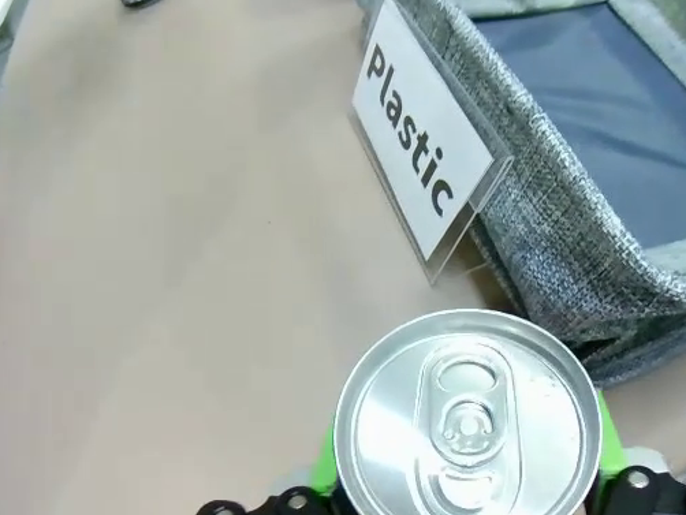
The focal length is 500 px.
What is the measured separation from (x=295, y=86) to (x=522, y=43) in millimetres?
151

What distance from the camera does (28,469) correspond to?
0.684 ft

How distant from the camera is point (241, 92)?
0.31m

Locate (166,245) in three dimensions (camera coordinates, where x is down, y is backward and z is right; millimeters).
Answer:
(-8, -259, -97)

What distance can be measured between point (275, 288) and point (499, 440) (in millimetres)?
167

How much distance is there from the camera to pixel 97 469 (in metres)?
0.20

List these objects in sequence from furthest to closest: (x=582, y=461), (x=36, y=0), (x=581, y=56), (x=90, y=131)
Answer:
1. (x=36, y=0)
2. (x=90, y=131)
3. (x=581, y=56)
4. (x=582, y=461)

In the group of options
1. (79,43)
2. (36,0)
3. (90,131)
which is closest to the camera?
(90,131)

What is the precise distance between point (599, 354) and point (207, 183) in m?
0.22

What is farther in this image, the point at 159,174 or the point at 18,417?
the point at 159,174

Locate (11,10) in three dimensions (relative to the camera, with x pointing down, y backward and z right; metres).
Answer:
(-0.362, -0.539, -0.484)

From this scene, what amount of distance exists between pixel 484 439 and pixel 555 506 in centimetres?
1.9

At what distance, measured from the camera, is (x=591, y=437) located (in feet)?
0.27

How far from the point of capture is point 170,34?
1.174ft

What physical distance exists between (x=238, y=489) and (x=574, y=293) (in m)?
0.16

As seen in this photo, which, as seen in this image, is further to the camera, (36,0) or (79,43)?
(36,0)

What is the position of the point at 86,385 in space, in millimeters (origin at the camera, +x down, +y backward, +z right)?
(64, -227, -133)

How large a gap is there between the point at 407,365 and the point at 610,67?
28.3 cm

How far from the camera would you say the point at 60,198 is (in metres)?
0.29

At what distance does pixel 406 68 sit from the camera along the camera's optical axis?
0.21 metres

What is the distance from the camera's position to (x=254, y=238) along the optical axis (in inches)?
9.94

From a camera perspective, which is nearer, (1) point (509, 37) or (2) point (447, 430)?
(2) point (447, 430)

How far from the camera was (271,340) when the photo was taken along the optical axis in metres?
0.23
